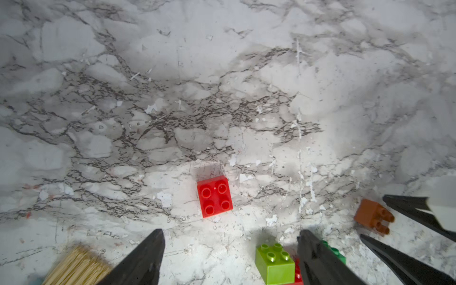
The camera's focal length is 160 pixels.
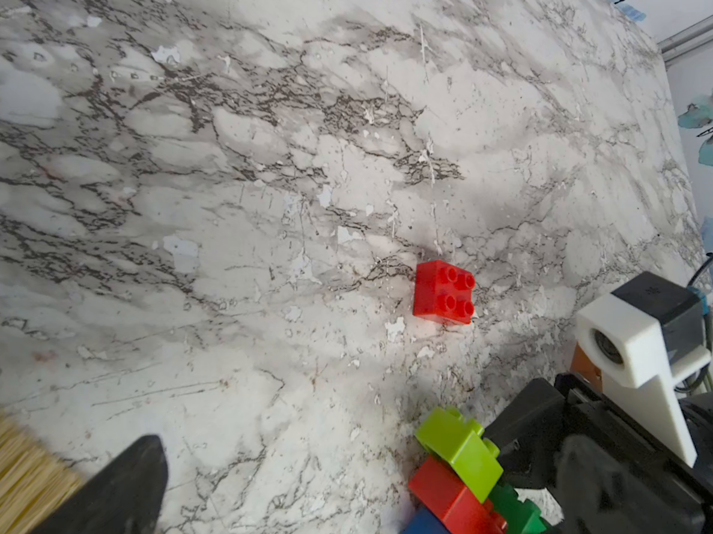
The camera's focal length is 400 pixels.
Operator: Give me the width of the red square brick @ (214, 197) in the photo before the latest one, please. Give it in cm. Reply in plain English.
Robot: The red square brick @ (214, 197) in the photo before the latest one: about 3.1 centimeters.
